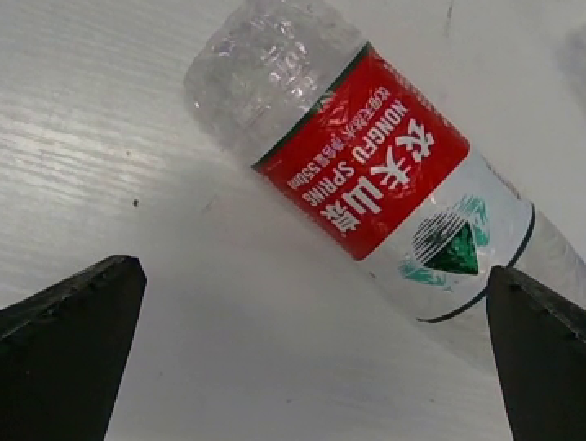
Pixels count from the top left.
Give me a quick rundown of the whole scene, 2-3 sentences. A clear plastic bottle with a red and white Nongfu Spring label lies on its side on a pale surface, running diagonally from the top toward the right edge. Two dark gripper fingers come in from the lower left and lower right corners. The surface has a few small dark specks and is otherwise mostly bare.
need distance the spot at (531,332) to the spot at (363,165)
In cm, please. roughly 10 centimeters
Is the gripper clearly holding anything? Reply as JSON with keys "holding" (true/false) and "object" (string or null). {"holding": false, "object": null}
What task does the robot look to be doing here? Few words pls Probably reaching to pick something up
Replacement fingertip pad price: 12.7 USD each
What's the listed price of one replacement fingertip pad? One replacement fingertip pad is listed at 12.7 USD.
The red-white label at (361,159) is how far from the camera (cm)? roughly 21 centimeters
